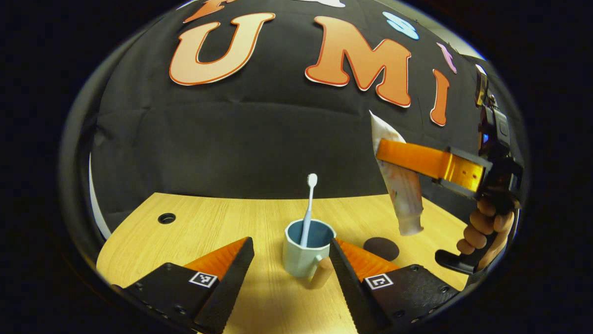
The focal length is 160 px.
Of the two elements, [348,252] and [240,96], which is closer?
[348,252]

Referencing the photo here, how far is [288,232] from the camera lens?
0.775 ft

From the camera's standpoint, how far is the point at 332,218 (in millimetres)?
431

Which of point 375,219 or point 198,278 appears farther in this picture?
point 375,219

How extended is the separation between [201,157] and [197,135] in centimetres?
7.6

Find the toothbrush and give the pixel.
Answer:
[309, 209]

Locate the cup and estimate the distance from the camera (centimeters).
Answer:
[306, 251], 19.2 centimeters

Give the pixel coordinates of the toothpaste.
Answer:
(398, 184)

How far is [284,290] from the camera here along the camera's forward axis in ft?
0.622

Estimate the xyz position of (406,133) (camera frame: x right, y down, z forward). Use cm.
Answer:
(38.6, -13.4, 44.3)

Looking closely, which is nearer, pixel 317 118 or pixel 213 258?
pixel 213 258

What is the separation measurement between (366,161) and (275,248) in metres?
0.405

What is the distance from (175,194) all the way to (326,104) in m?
0.610

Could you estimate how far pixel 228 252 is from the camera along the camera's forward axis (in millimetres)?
104

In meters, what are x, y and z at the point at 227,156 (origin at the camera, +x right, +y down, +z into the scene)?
(-0.198, -0.035, 0.424)

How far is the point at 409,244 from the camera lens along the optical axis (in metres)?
0.298

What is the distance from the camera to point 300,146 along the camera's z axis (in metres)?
0.440

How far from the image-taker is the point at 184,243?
9.75 inches

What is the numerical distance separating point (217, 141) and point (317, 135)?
0.281 m

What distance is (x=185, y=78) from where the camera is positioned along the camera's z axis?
30.4cm

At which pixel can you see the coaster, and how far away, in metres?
(381, 248), 0.300 metres

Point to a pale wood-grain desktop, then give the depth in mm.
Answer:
(210, 224), 338 mm
